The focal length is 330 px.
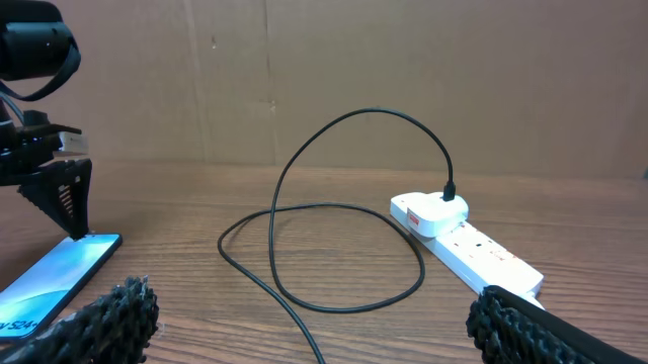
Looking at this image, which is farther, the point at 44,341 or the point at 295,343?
the point at 295,343

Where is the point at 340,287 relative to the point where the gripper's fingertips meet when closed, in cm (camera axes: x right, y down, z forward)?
(2.1, 7.9, 25.4)

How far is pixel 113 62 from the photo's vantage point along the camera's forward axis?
23.97 inches

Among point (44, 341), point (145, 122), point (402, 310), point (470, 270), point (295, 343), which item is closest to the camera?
point (44, 341)

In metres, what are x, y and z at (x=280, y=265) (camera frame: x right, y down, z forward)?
(-0.047, 0.099, 0.383)

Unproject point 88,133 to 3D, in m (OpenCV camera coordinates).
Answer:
(-0.486, -0.097, 0.681)

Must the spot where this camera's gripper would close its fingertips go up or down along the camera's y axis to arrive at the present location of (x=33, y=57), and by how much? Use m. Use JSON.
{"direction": "up", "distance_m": 0.147}

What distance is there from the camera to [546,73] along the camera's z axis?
0.526m

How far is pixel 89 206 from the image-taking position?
1.689 ft

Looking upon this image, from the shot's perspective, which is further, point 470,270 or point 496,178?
point 496,178

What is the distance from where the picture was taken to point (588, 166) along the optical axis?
0.581 m

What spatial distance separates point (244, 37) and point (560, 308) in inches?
22.67

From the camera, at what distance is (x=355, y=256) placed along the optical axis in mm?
396

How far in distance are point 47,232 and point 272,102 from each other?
0.394 m

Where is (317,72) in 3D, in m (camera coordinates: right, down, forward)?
(-0.006, -0.189, 0.572)

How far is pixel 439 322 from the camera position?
12.06 inches

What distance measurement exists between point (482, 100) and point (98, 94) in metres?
0.718

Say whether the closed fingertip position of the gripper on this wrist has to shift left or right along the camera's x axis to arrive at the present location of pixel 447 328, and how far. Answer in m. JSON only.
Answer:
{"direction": "right", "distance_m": 0.116}

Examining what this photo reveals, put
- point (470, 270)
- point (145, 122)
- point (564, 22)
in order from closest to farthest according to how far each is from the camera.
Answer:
point (470, 270), point (564, 22), point (145, 122)

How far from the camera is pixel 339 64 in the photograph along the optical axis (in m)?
0.562

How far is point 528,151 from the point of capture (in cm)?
58.3

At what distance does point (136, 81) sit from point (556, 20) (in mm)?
721

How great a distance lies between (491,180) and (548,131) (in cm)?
12.6

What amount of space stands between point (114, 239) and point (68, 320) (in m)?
0.409

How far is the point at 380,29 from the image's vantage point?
532 mm

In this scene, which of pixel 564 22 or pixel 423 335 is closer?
pixel 423 335

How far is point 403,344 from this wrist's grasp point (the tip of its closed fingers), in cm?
23.2
